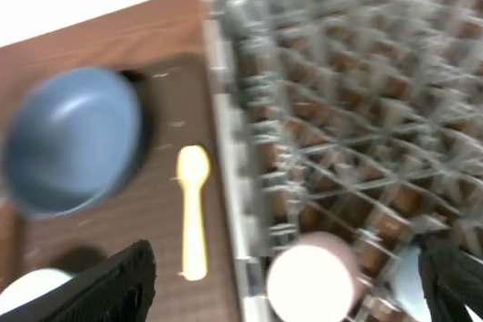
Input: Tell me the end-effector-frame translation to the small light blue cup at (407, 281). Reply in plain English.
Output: In the end effector's own frame, reaching the small light blue cup at (407, 281) takes a move of 12.3 cm to the right, 16.1 cm down and 14.2 cm forward.
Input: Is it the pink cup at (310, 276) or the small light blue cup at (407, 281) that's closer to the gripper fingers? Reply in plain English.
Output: Between the small light blue cup at (407, 281) and the pink cup at (310, 276), the end-of-arm tool is nearest to the pink cup.
